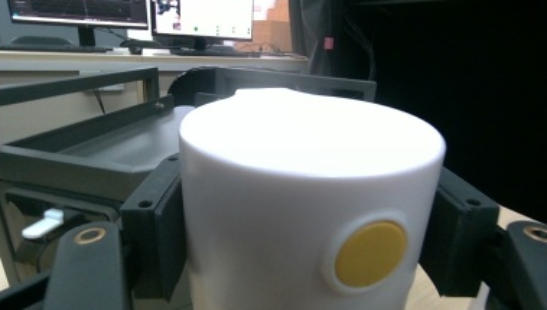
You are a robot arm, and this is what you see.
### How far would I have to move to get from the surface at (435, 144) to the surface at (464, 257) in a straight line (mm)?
28 mm

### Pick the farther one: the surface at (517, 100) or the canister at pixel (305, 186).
the surface at (517, 100)

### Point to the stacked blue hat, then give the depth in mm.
not found

